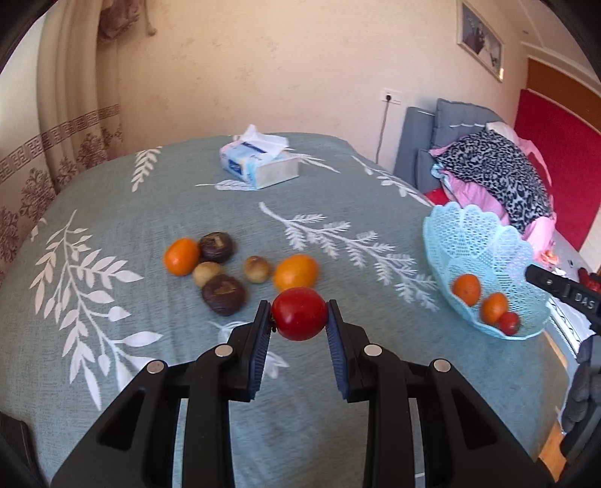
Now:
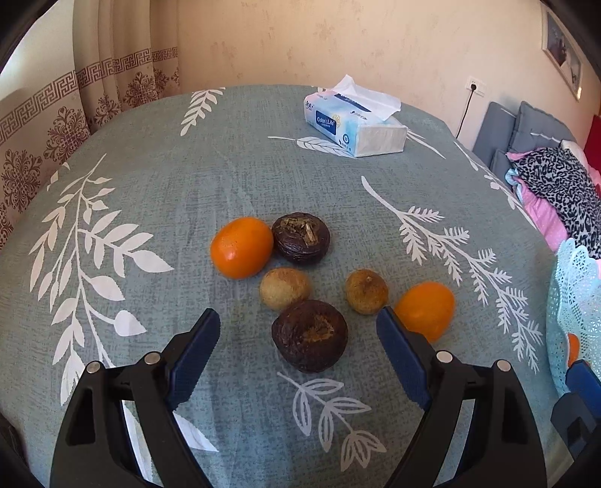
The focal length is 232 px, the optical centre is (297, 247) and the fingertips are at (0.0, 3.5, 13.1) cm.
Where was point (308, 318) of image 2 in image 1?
[218, 283]
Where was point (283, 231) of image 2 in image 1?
[204, 244]
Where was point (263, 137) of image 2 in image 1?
[192, 185]
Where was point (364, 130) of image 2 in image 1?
[260, 168]
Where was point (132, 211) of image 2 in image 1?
[109, 248]
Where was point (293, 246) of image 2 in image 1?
[210, 251]
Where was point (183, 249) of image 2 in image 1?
[148, 266]
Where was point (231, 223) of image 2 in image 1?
[174, 244]
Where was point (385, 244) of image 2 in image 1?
[274, 242]
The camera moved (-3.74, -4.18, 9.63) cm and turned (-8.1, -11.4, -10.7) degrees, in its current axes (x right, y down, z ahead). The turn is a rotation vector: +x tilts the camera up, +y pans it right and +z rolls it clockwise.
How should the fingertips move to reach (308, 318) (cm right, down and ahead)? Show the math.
Match in image 1: (218, 283)
Lens distortion: small
With the camera's turn undone = (218, 283) rotated by (8.1, 11.4, 10.7) degrees = (265, 239)
Disparity in y = 239 - 318 = -79 px
Pixels from centre = 239 - 247 = -8 px
Depth = (focal length * move down - pixels from centre * move ahead) / disparity = (232 * (-4.18) - (-8) * 9.63) / (-79) = (-969.76 - (-77.04)) / (-79) = -892.72 / (-79) = 11.3 cm
Right of the camera ~ 0.6 cm
Down from the camera ~ 3.6 cm
Offset = (right, down, depth) - fingertips = (0.6, 3.6, 11.3) - (0.0, 3.5, 13.1) = (0.6, 0.1, -1.8) cm
Between the fingers? yes
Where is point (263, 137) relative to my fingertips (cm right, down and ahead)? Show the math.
Match in image 1: (192, 185)
Lens distortion: too large to triangulate
Depth by eye ~ 26.7 cm
Right of the camera ~ -4.3 cm
Down from the camera ~ -14.0 cm
Offset = (right, down, depth) - fingertips = (-4.3, -14.0, 26.7) - (0.0, 3.5, 13.1) = (-4.3, -17.5, 13.6) cm
Between the fingers? no
